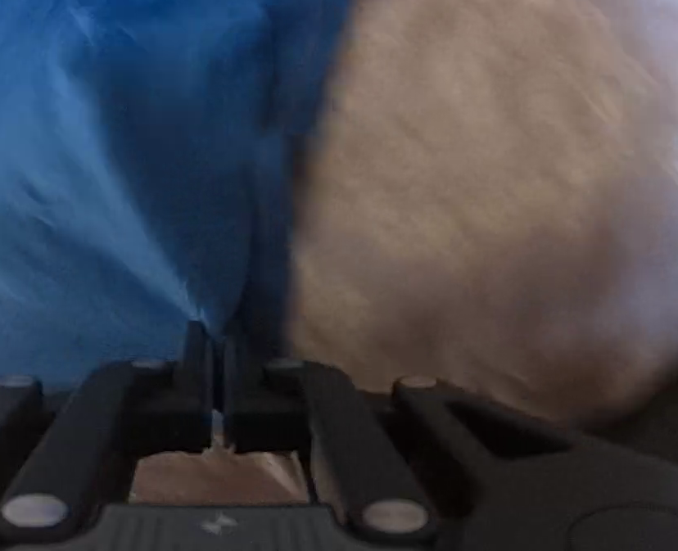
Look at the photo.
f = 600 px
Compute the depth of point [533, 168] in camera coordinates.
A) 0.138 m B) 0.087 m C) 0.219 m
A
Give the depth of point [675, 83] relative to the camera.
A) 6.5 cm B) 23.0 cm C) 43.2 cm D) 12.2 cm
D
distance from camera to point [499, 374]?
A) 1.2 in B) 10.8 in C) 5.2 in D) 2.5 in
C
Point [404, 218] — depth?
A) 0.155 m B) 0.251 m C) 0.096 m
A
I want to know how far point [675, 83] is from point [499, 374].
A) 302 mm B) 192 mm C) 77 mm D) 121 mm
C
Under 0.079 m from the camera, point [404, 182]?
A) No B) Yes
A
